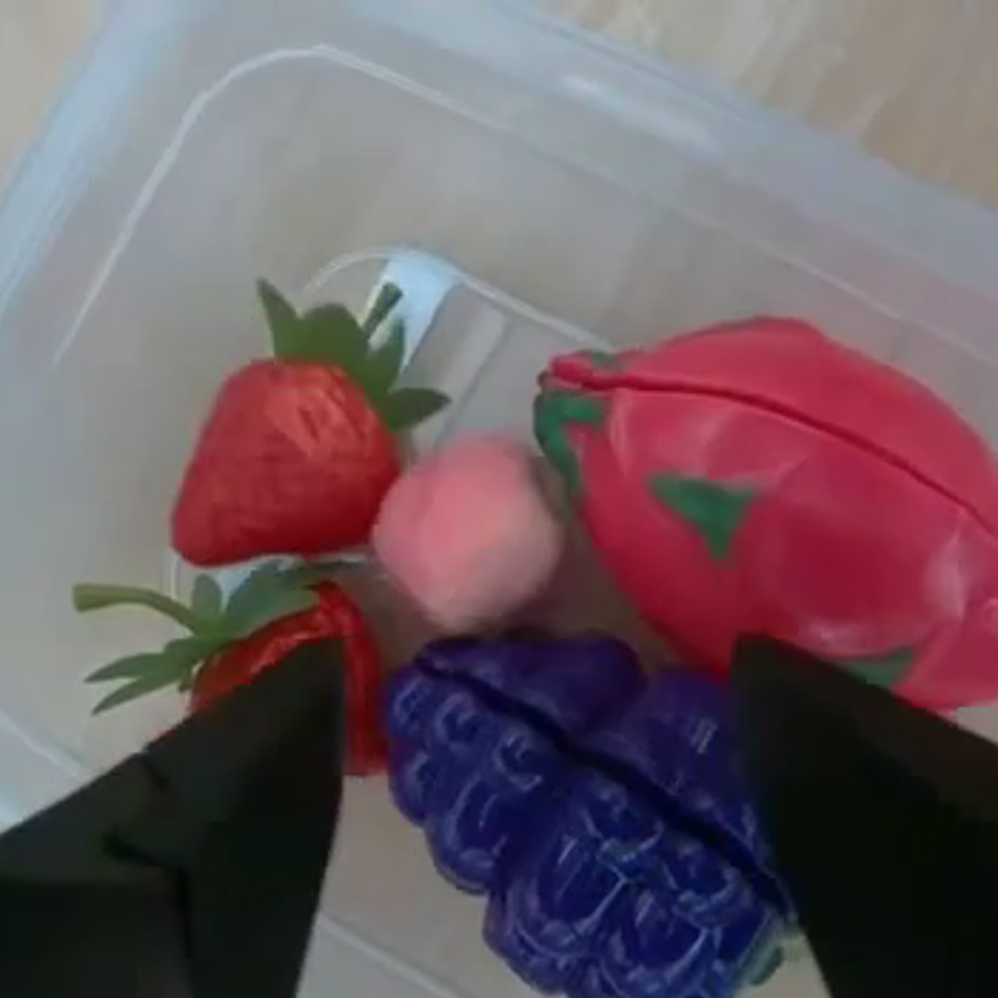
> To push the strawberry seen at [295, 457] off the farther of the photo's left and right edges, which side of it do I poke, right or left?
Left.
> If tape were laid horizontally from the left edge of the picture, which would it reach only using more tape, the pink wrinkled toy ball or the fruit seen at [802, 508]?
The fruit.
> After a left-right flip of the picture, where would the strawberry seen at [295, 457] sit relative to the pink wrinkled toy ball: left or right?
Right.
